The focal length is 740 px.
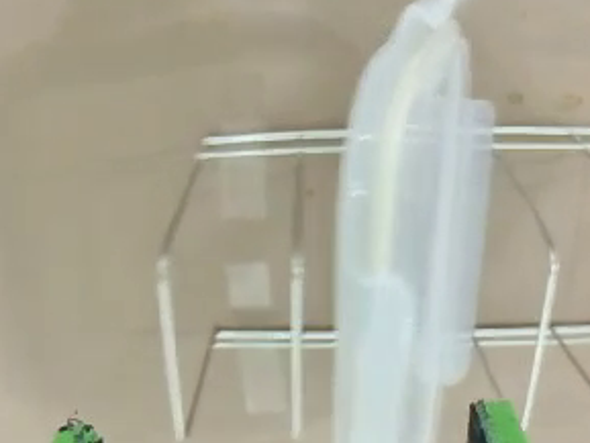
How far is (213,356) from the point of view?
33.0cm

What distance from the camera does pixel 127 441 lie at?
34.9 centimetres

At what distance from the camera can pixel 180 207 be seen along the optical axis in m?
0.303

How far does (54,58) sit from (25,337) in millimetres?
132

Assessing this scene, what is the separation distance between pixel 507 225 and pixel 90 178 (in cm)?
17.5

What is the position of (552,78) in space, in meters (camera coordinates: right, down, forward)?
(0.102, -0.058, 0.281)

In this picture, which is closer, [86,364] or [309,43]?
[309,43]

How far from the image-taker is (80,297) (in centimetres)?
32.2

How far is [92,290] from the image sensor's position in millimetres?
321

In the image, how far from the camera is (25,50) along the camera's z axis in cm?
28.4

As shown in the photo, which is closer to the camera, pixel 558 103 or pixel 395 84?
pixel 395 84

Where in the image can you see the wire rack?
[286, 331]

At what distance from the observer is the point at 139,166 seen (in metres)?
0.300

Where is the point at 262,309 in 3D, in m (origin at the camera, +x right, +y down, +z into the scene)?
(-0.014, 0.038, 0.321)

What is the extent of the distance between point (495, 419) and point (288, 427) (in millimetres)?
228

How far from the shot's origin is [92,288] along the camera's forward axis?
0.320 meters

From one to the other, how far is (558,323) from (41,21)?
10.11 inches
